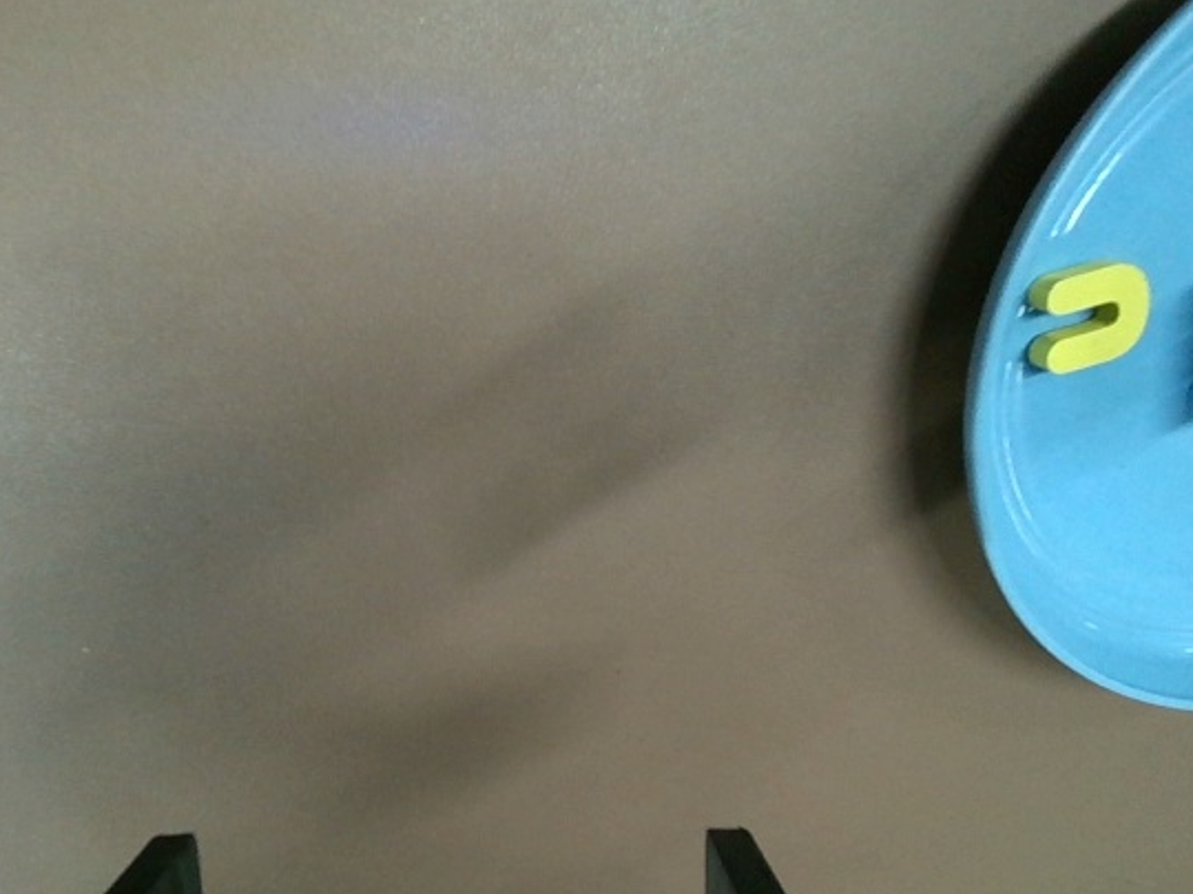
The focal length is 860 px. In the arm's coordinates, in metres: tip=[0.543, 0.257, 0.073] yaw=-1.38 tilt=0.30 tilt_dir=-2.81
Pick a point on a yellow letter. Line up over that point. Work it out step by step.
Yellow letter: at (1132, 304)
Going straight down, the gripper lands at: (456, 634)
Error right in the image ≈ 0.161 m
Error up in the image ≈ 0.089 m
Image right, in the arm's axes = (cos(yaw), sin(yaw)) = (cos(-1.38), sin(-1.38)) = (0.190, -0.982)
Image up, in the arm's axes = (-sin(yaw), cos(yaw)) = (0.982, 0.190)
Move = error right × image right + error up × image up = 0.161 × (0.190, -0.982) + 0.089 × (0.982, 0.190) = (0.118, -0.141) m
New position = tip + move = (0.543, 0.257) + (0.118, -0.141) = (0.661, 0.116) m
Length of the move = √(0.118² + (-0.141)²) = 0.184 m
Already lined up (within 0.02 m)? 0.184 ≥ 0.02, so no
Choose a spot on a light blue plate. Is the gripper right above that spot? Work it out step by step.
Light blue plate: at (1107, 552)
Going straight down, the gripper lands at: (456, 634)
Error right in the image ≈ 0.179 m
Error up in the image ≈ 0.021 m
Image right, in the arm's axes = (cos(yaw), sin(yaw)) = (cos(-1.38), sin(-1.38)) = (0.190, -0.982)
Image up, in the arm's axes = (-sin(yaw), cos(yaw)) = (0.982, 0.190)
Move = error right × image right + error up × image up = 0.179 × (0.190, -0.982) + 0.021 × (0.982, 0.190) = (0.055, -0.172) m
New position = tip + move = (0.543, 0.257) + (0.055, -0.172) = (0.598, 0.085) m
Length of the move = √(0.055² + (-0.172)²) = 0.181 m
Lined up (within 0.02 m)? 0.181 ≥ 0.02, so no
